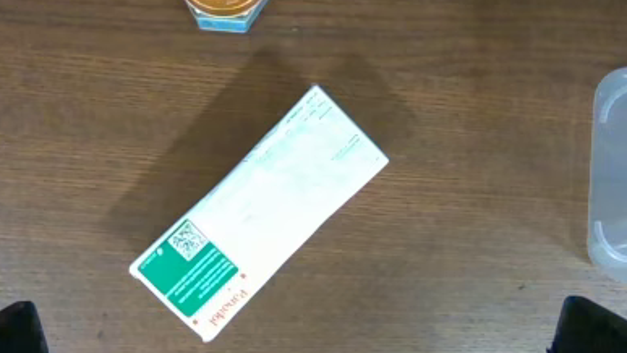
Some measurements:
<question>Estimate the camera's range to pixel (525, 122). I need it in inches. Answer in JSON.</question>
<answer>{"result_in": 11.3}</answer>
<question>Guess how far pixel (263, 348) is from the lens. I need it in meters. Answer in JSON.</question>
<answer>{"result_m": 0.279}</answer>
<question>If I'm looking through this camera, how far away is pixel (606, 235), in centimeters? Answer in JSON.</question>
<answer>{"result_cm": 28.6}</answer>
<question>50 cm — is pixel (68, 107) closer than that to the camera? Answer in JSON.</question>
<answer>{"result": true}</answer>
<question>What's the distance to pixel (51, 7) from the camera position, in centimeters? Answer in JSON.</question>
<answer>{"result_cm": 25.1}</answer>
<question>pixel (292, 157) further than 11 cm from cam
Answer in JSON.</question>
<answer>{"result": true}</answer>
